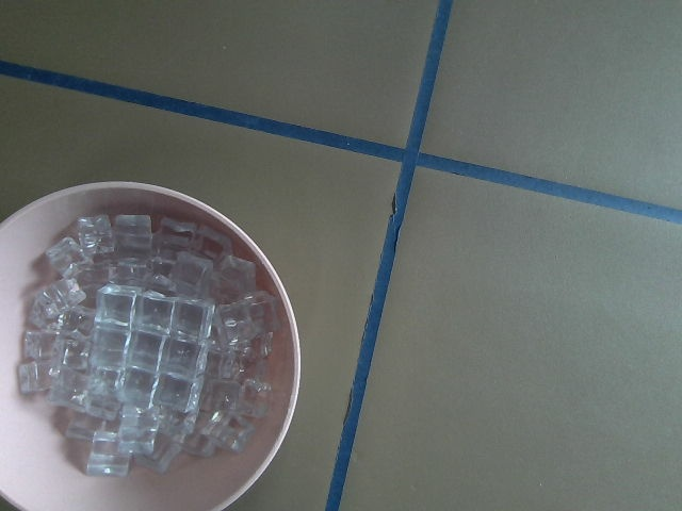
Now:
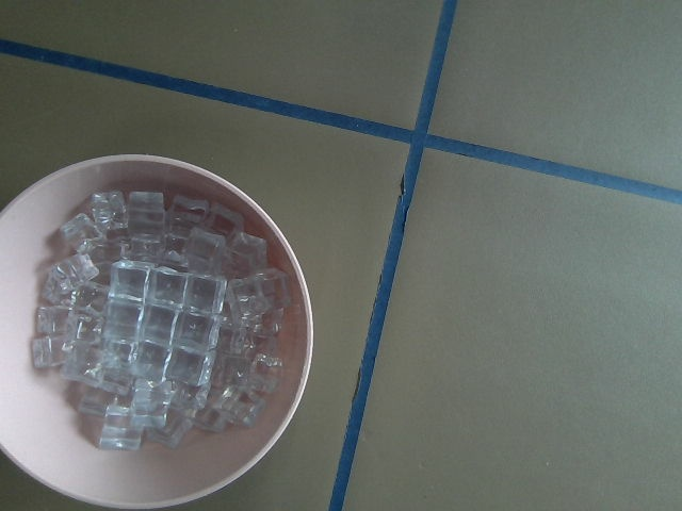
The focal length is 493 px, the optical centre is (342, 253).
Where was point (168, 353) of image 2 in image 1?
[156, 379]
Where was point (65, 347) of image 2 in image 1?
[52, 372]
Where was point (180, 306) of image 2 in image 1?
[167, 331]
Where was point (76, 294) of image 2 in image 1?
[63, 318]
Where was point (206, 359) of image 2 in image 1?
[194, 385]
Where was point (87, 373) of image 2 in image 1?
[74, 399]
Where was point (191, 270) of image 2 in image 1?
[178, 294]
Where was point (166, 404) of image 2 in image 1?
[154, 430]
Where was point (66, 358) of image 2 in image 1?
[53, 383]
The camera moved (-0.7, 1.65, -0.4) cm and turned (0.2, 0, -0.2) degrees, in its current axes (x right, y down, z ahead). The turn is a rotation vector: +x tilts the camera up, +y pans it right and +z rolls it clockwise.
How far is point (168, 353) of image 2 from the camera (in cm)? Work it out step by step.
In image 1: (156, 379)
Lens distortion: small
Corrected for the turn = (156, 379) rotated by (-0.2, 0, 0.2) degrees = (155, 380)
Shift in y = 380 - 353 = 27 px
Pixels from centre = 380 - 253 = 127 px
Depth = (focal length × move down - pixels from centre × move ahead) / shift = (493 × 1.65 - 127 × (-0.4)) / 27 = (813.45 - (-50.8)) / 27 = 864.25 / 27 = 32.0 cm
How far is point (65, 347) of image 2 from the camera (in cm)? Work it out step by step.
In image 1: (52, 372)
Lens distortion: small
Corrected for the turn = (52, 372) rotated by (-0.2, 0, 0.2) degrees = (51, 373)
Shift in y = 373 - 347 = 26 px
Pixels from centre = 373 - 253 = 120 px
Depth = (focal length × move down - pixels from centre × move ahead) / shift = (493 × 1.65 - 120 × (-0.4)) / 26 = (813.45 - (-48)) / 26 = 861.45 / 26 = 33.1 cm
